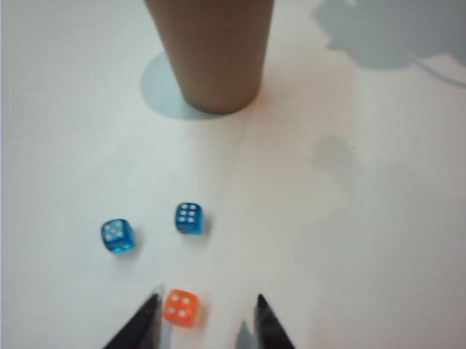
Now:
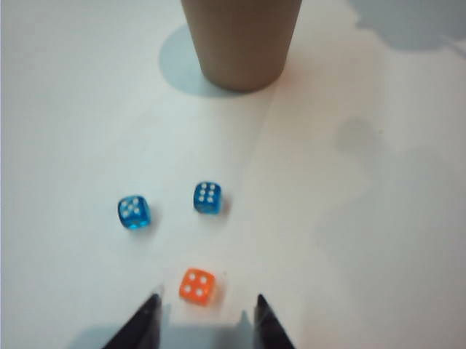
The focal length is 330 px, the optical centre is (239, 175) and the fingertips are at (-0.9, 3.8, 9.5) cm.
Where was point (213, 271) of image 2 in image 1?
[195, 291]
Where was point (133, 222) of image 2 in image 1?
[117, 245]
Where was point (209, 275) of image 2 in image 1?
[192, 295]
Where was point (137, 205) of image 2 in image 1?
[120, 228]
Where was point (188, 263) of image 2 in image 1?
[171, 284]
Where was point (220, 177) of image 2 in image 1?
[201, 197]
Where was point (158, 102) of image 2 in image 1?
[139, 126]
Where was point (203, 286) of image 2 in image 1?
[186, 306]
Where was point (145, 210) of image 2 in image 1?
[128, 233]
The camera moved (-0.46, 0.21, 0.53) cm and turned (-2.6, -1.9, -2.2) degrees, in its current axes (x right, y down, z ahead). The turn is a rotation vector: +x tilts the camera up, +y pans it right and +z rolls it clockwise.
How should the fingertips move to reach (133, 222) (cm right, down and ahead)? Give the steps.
Same point in image 1: (117, 245)
Lens distortion: small
With the camera's turn undone = (117, 245) rotated by (2.6, 1.9, 2.2) degrees = (128, 224)
Disparity in x = 128 - 133 = -5 px, too small to triangulate
Estimated depth ≈ 14.8 cm
Right of the camera = (x - centre x) · depth / focal length = (133 - 239) · 14.8 / 330 = -4.8 cm
Down from the camera = (y - centre y) · depth / focal length = (222 - 175) · 14.8 / 330 = 2.1 cm
Offset = (right, down, depth) - fingertips = (-4.8, 2.1, 14.8) - (-0.9, 3.8, 9.5) = (-3.9, -1.7, 5.3) cm
Would closing now pinch that exact spot? no
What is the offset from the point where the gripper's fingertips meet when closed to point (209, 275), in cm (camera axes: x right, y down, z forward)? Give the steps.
Same point in image 1: (192, 295)
Lens distortion: small
With the camera's turn undone = (192, 295) rotated by (2.6, 1.9, 2.2) degrees = (200, 276)
Disparity in x = 200 - 209 = -9 px, too small to triangulate
Estimated depth ≈ 13.3 cm
Right of the camera = (x - centre x) · depth / focal length = (209 - 239) · 13.3 / 330 = -1.2 cm
Down from the camera = (y - centre y) · depth / focal length = (275 - 175) · 13.3 / 330 = 4.0 cm
Offset = (right, down, depth) - fingertips = (-1.2, 4.0, 13.3) - (-0.9, 3.8, 9.5) = (-0.3, 0.2, 3.8) cm
Would closing now pinch that exact spot? no
